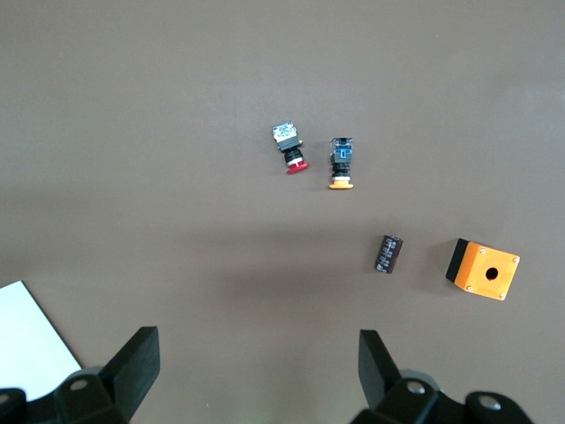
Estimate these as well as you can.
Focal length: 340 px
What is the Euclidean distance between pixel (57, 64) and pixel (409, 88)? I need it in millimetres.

567 mm

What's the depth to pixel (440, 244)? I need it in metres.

0.599 m

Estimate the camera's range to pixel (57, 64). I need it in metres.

0.539 m

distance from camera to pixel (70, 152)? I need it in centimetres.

56.0 cm

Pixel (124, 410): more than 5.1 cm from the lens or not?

yes

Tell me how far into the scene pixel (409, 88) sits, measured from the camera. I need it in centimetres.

55.9 cm

